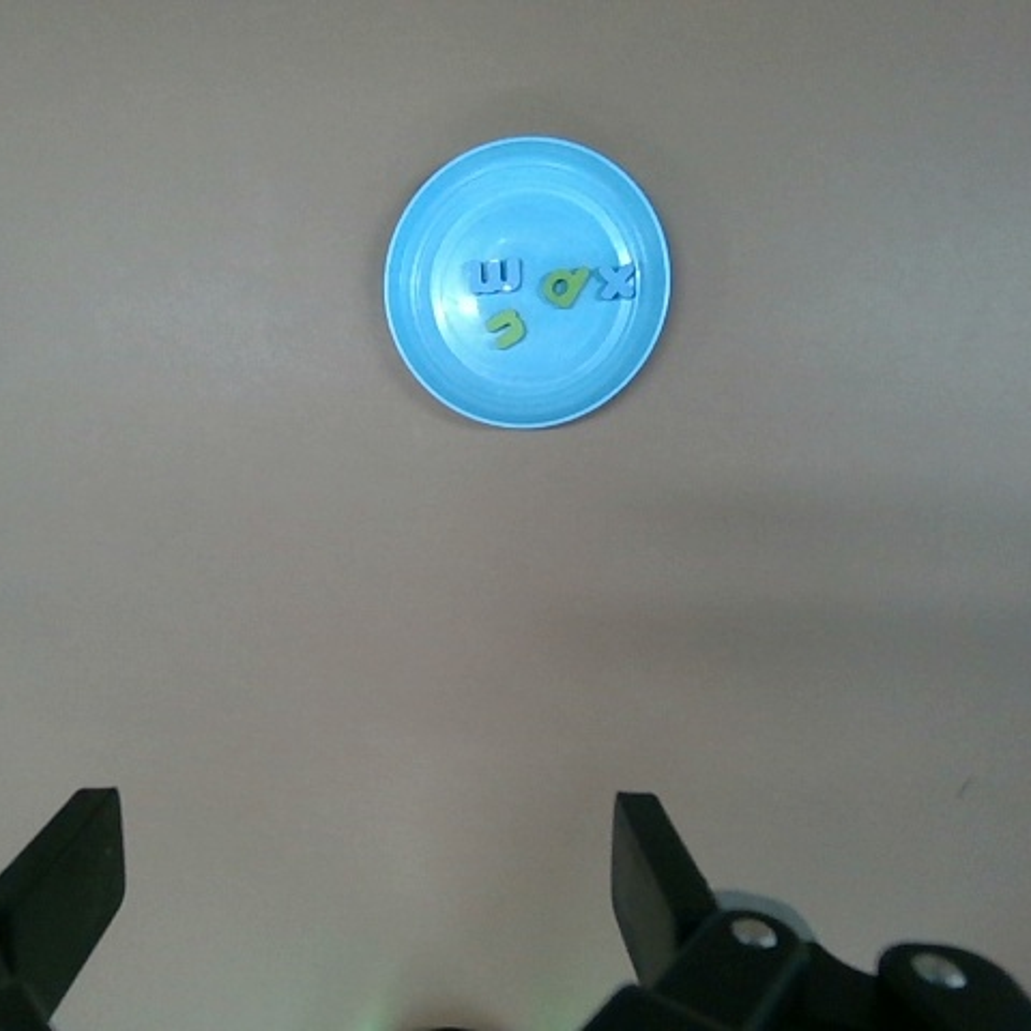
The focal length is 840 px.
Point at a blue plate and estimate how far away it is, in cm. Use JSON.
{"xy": [529, 256], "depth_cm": 59.5}
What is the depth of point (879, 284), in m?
0.582
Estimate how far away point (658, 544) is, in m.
0.624
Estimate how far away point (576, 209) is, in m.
0.585
